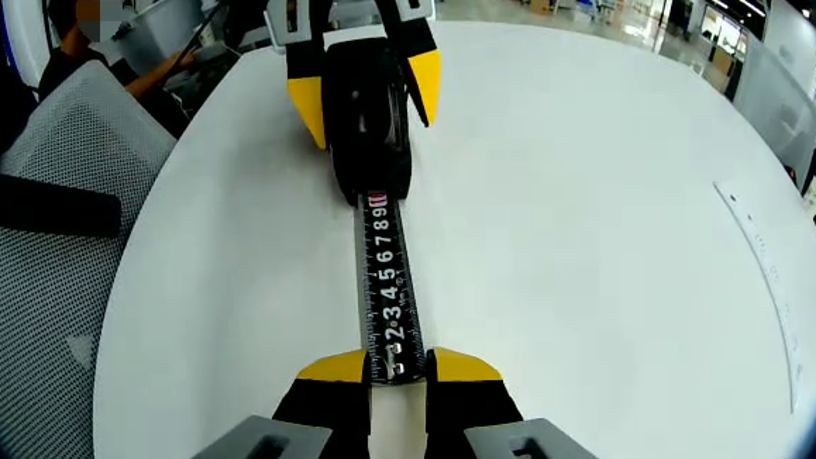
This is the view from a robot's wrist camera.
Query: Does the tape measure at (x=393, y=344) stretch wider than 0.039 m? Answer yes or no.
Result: no
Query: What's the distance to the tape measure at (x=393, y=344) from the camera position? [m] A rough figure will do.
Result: about 0.12 m
